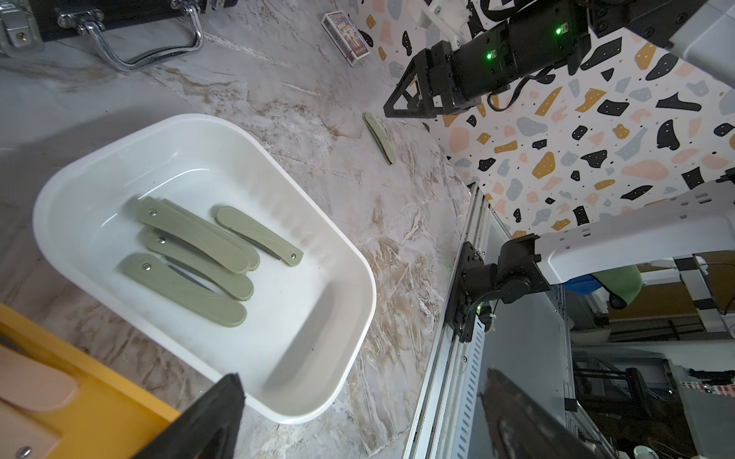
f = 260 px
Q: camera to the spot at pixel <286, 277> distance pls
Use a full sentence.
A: The spot at pixel <286, 277> lies at roughly 28.8 centimetres from the camera.
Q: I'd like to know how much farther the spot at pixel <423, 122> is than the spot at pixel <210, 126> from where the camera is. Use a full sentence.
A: The spot at pixel <423, 122> sits deeper in the scene than the spot at pixel <210, 126>, by 42.0 centimetres.
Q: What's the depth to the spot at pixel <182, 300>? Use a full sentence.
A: From the viewpoint of this photo, the spot at pixel <182, 300> is 21.6 centimetres away.
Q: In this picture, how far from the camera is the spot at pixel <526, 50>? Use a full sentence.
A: The spot at pixel <526, 50> sits 25.4 centimetres from the camera.
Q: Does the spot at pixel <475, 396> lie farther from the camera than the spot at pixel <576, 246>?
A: Yes
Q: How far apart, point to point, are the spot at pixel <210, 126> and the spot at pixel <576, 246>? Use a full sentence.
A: The straight-line distance between the spot at pixel <210, 126> and the spot at pixel <576, 246> is 46.0 centimetres.
